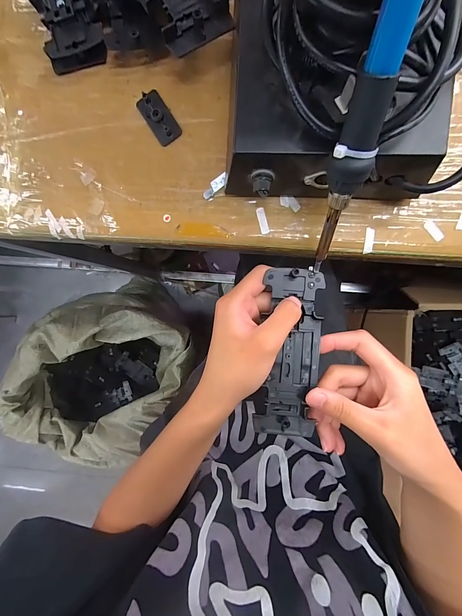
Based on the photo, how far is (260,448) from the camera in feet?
1.185

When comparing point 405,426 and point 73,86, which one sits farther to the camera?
point 73,86

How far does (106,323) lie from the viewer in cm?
52.9

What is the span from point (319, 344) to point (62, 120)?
27.7 cm

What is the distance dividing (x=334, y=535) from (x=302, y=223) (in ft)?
0.976

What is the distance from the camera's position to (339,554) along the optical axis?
25.8cm

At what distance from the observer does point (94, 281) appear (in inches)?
42.10

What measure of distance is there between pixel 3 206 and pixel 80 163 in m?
0.077

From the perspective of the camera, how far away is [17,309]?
3.629 feet

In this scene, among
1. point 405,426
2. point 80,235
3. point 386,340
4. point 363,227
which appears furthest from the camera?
point 386,340

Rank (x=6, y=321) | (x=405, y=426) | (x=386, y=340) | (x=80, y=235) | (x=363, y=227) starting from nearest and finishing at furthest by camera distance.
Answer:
(x=405, y=426) → (x=363, y=227) → (x=80, y=235) → (x=386, y=340) → (x=6, y=321)

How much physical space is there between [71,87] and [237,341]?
247mm

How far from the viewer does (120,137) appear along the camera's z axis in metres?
0.231

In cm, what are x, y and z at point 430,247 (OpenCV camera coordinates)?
(14.9, -4.5, 21.2)

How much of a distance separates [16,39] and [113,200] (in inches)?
6.20

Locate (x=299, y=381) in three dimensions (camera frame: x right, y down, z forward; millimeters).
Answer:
(53, 57, 221)

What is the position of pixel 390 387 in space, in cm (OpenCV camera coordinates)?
(11.2, 5.6, 20.0)

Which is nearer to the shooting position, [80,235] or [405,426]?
[405,426]

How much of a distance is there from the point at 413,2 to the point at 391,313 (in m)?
0.594

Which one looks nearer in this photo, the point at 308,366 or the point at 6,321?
the point at 308,366

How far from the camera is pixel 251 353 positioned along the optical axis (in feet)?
0.650

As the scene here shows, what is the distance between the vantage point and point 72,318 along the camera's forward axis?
55.7 cm

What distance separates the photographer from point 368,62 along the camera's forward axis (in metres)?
0.120
